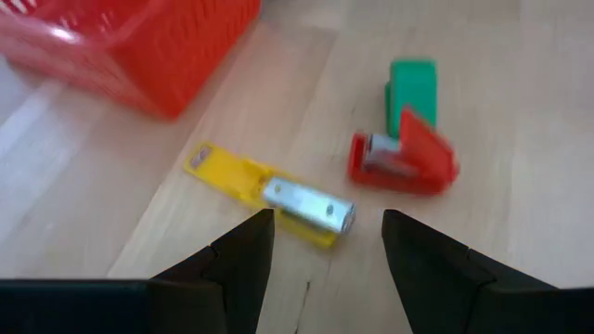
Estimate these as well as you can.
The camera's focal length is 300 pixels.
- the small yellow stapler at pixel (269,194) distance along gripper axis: 1.3cm
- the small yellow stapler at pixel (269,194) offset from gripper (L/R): Left 2.2cm
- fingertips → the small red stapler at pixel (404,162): 3.5cm
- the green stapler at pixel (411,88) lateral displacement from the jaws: Right 3.6cm
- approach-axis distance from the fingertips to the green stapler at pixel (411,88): 3.2cm
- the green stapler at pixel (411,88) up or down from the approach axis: Up
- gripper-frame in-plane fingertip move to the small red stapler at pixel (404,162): Right 2.7cm and up 2.1cm
